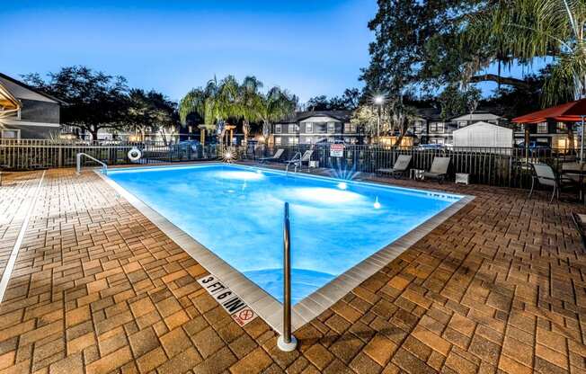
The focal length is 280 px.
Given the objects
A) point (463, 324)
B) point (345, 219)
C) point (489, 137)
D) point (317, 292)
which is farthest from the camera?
point (489, 137)

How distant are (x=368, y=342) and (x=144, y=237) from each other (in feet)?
10.2

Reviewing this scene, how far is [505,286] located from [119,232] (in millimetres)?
4590

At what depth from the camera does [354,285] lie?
2572mm

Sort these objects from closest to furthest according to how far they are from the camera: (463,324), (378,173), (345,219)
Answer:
(463,324) < (345,219) < (378,173)

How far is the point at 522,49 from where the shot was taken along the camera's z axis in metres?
7.88

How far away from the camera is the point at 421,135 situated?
117ft

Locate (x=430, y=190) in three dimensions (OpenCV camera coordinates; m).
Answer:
(3.65, 0.08, 7.46)

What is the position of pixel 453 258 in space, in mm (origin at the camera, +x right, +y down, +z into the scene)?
(1815, 808, 3186)

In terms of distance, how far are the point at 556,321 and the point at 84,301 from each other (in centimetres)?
366

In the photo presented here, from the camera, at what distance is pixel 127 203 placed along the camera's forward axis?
558 centimetres

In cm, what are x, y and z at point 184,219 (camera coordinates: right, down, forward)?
(-242, 73, 630)

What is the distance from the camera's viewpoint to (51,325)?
78.2 inches

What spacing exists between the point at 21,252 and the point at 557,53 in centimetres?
1169

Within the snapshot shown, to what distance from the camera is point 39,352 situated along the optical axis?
5.72ft

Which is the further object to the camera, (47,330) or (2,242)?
(2,242)

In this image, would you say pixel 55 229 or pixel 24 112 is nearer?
pixel 55 229

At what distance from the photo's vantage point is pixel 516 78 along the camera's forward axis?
14.9m

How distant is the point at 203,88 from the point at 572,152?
753 inches

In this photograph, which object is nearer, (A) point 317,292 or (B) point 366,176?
(A) point 317,292

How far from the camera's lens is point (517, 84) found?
47.1ft

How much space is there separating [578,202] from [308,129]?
3612 cm

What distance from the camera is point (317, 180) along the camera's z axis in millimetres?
10336
